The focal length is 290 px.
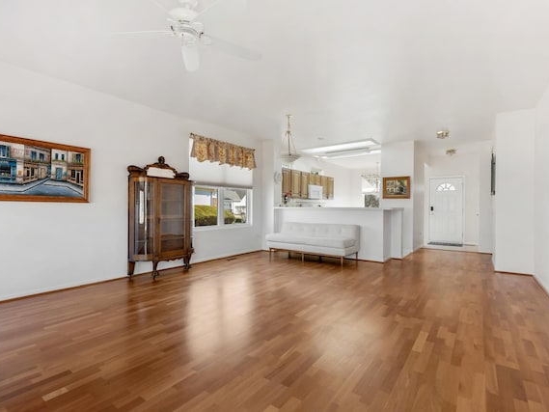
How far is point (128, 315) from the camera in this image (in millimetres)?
2971

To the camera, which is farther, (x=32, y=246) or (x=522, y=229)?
(x=522, y=229)

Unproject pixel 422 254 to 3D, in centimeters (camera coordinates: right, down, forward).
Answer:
(349, 114, 672)

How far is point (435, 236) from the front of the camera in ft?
28.5

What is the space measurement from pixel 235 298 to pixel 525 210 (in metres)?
4.69

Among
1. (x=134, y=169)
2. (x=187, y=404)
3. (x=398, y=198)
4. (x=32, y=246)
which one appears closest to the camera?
(x=187, y=404)

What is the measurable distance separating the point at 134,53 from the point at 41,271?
2863 millimetres

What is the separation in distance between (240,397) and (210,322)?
3.81ft

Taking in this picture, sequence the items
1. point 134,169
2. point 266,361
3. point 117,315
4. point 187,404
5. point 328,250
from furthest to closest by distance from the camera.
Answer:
point 328,250 → point 134,169 → point 117,315 → point 266,361 → point 187,404

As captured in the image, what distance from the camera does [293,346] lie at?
2275mm

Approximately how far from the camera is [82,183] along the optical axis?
398 centimetres

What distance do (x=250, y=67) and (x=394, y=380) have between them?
3214mm

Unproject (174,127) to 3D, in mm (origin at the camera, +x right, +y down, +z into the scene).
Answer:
(-1766, -1382, 5135)

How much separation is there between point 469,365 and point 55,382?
275 cm

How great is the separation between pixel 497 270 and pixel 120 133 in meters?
6.47

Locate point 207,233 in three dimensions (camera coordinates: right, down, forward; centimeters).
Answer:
(-132, 55, 576)

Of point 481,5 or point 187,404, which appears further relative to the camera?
point 481,5

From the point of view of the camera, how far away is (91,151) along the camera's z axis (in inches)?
161

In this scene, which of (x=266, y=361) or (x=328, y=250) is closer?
(x=266, y=361)

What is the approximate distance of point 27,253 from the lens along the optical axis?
3.53 meters

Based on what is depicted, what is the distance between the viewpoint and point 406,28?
2497 millimetres

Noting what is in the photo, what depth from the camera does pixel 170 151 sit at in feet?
16.6

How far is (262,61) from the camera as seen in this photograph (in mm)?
3128
